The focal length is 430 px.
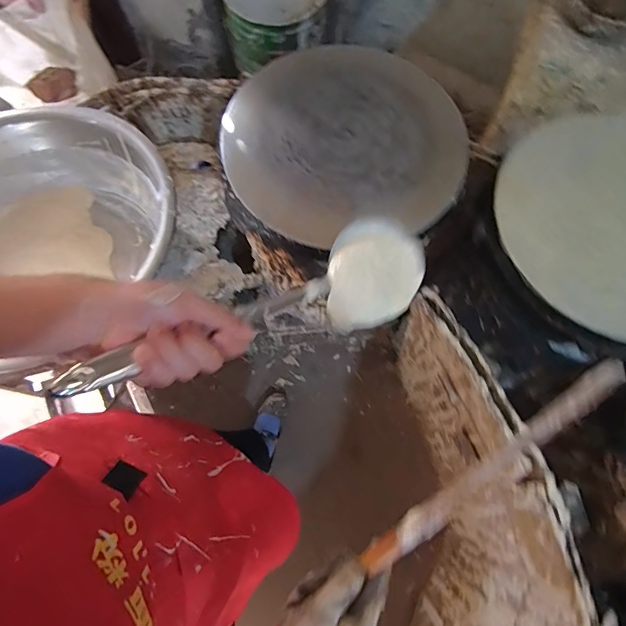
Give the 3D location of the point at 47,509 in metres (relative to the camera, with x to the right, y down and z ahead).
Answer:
(-0.162, 0.121, 0.267)

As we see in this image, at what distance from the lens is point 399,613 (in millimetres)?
1243

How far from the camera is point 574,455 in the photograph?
803mm

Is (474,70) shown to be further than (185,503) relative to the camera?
Yes

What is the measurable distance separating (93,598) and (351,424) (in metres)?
1.17

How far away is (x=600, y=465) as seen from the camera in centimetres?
73.5

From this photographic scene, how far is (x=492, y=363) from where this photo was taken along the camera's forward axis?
84.2 cm

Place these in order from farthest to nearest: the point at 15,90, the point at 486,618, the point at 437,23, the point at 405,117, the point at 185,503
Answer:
the point at 437,23 → the point at 15,90 → the point at 486,618 → the point at 405,117 → the point at 185,503

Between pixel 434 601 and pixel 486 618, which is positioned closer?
pixel 486 618

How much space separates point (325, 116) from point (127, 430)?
0.56 m

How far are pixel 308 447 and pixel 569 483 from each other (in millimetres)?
776

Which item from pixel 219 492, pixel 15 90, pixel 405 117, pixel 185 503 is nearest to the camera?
pixel 185 503

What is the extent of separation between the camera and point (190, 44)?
166.2 centimetres

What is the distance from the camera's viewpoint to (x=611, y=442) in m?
0.74

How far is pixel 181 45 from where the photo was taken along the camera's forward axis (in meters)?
1.69

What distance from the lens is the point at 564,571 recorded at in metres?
0.57

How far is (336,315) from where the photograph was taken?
45.4cm

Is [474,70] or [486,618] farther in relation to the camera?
[474,70]

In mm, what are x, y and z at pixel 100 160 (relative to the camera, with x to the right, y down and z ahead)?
(-439, -316, 893)

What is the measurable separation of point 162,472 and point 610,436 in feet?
2.47

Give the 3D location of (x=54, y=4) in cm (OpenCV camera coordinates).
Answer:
(-60.5, -72.2, 100.9)

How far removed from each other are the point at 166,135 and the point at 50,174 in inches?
11.43

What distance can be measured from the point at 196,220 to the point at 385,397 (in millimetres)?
834
